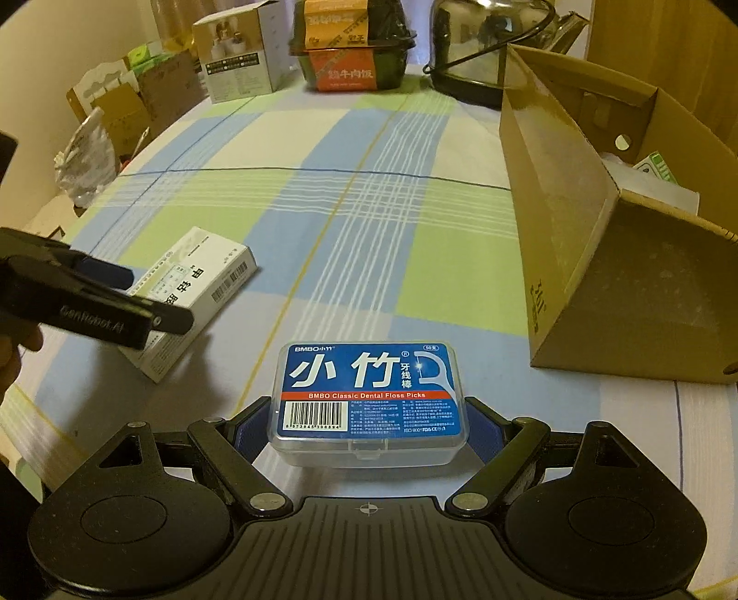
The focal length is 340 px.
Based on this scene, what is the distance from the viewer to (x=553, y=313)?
166mm

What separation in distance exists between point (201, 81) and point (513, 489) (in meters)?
1.694

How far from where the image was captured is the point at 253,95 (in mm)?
546

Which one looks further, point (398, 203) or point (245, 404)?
point (398, 203)

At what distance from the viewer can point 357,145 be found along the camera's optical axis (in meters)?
0.382

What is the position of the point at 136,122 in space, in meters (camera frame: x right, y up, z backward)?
(-0.830, 0.654, -0.912)

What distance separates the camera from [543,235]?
0.643ft

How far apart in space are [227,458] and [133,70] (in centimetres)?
136.4

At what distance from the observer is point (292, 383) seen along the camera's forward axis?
0.124m

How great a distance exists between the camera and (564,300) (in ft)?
0.498

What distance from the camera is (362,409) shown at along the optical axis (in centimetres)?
11.6

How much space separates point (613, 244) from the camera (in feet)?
0.374

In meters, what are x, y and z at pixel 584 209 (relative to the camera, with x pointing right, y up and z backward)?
(0.096, 0.042, -0.130)

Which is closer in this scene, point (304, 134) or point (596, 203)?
point (596, 203)

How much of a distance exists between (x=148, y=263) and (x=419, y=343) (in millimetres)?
283

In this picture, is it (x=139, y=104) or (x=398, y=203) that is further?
(x=139, y=104)

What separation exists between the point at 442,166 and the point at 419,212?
0.086 metres
